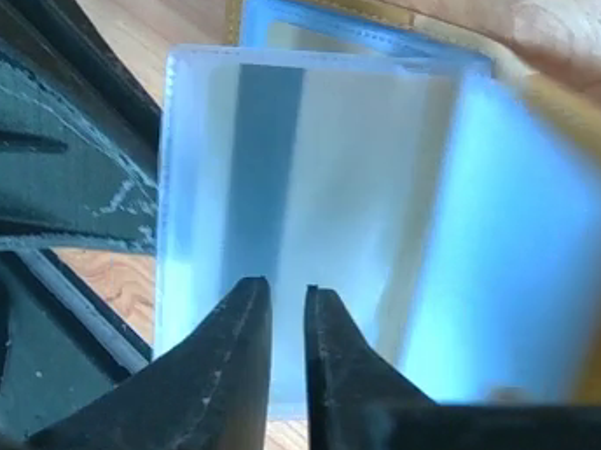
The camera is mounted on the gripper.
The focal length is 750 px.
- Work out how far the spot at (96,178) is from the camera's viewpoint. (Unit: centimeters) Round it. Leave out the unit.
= 15
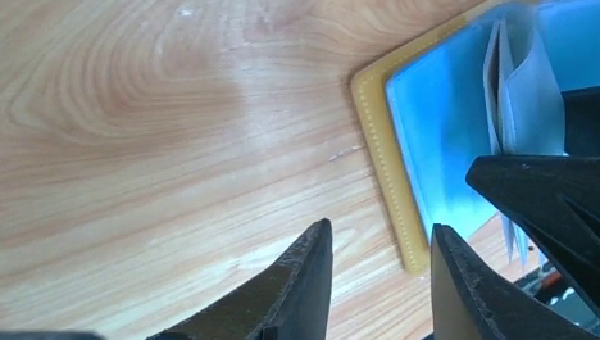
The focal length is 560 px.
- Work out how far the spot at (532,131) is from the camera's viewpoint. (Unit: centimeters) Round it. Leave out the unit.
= 20
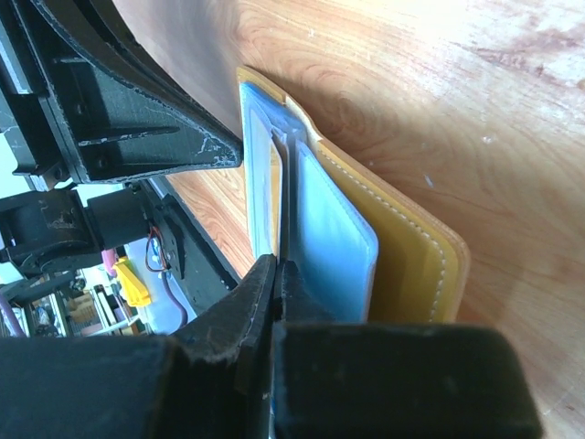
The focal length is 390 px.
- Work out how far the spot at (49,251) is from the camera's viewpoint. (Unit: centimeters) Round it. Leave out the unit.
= 38
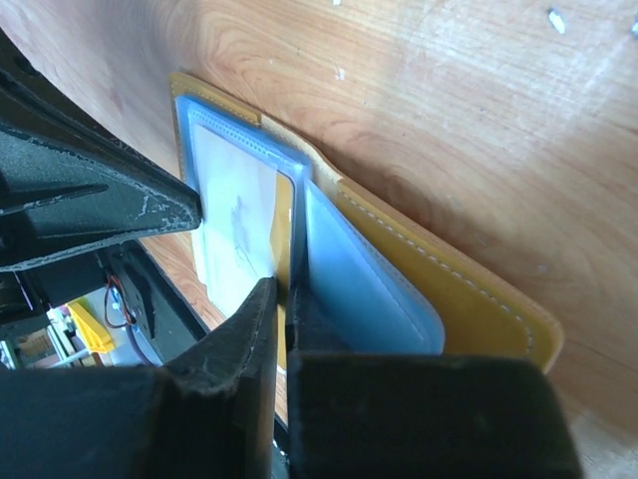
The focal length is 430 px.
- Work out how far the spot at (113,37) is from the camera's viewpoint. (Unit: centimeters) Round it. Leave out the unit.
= 20
